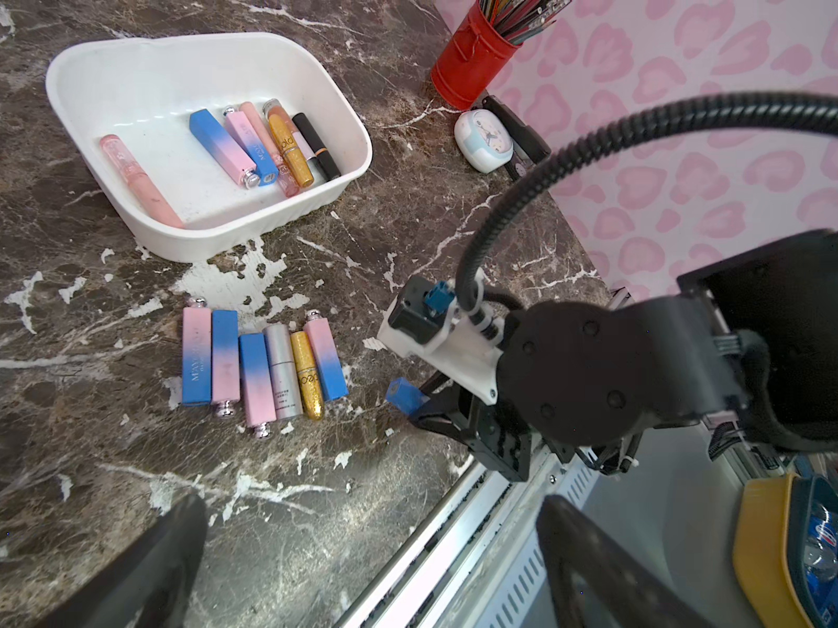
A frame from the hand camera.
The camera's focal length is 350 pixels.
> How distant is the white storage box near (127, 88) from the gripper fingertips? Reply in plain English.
The fingertips are 0.368 m from the white storage box.
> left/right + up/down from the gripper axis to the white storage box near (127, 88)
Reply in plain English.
The in-plane displacement from the gripper axis to the white storage box near (127, 88) amounts to 0.206 m left and 0.113 m up.
